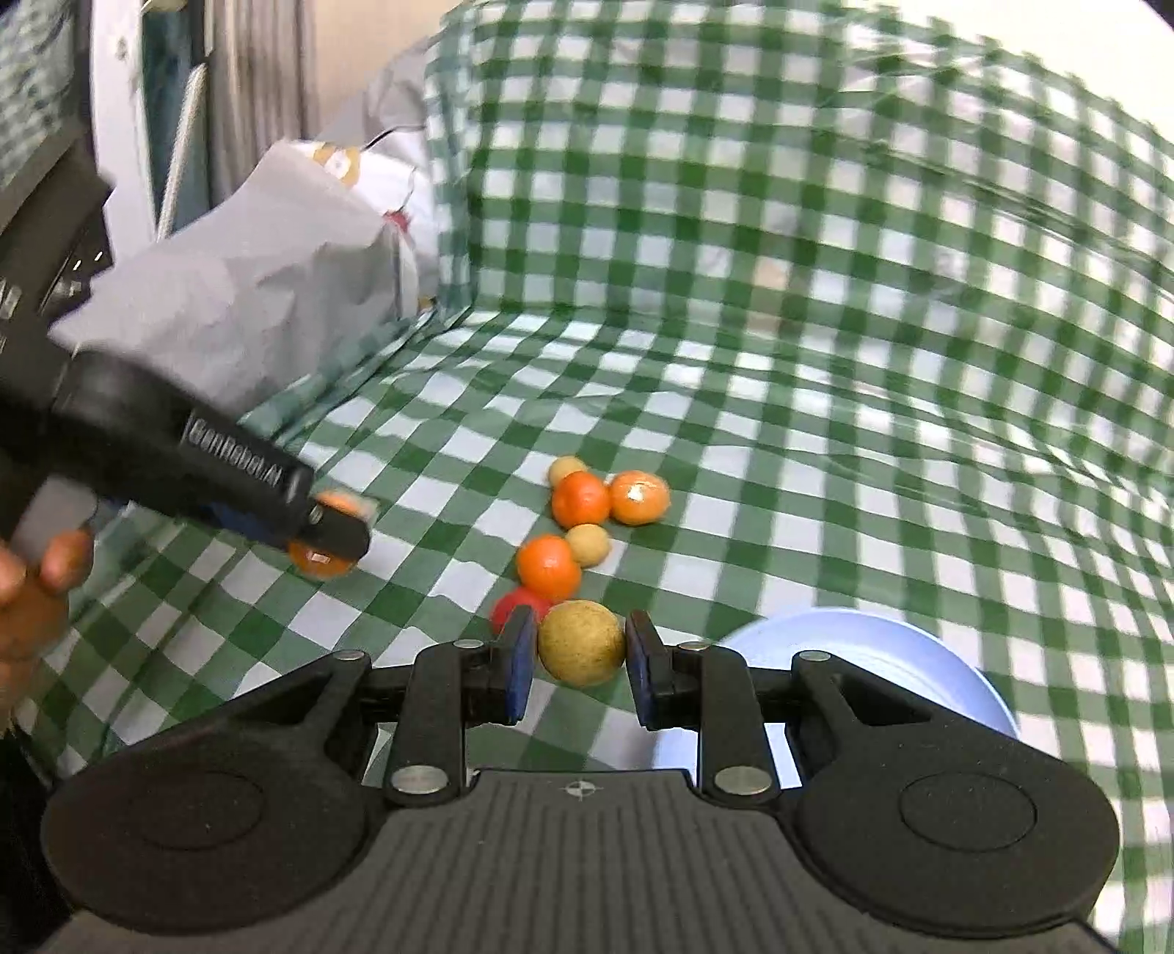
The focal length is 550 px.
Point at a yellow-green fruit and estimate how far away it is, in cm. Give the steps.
Pixel: (580, 637)
Edge pixels: (581, 600), (581, 687)
Apparent span = 687 - 600 = 87 px
True span ≈ 2.2 cm
Depth = focal length · true span / apparent span = 550 · 2.2 / 87 = 13.9 cm
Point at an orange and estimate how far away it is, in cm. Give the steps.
Pixel: (548, 568)
Edge pixels: (521, 582), (573, 558)
Apparent span = √((573 - 521)² + (582 - 558)²) = 57 px
True span ≈ 3.1 cm
Depth = focal length · true span / apparent span = 550 · 3.1 / 57 = 29.9 cm
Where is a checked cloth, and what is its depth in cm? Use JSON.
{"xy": [833, 269], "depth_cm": 47.6}
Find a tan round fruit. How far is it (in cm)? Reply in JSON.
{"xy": [588, 541], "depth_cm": 32.2}
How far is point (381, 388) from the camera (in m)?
0.447
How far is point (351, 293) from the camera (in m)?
0.463
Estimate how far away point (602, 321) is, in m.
0.582
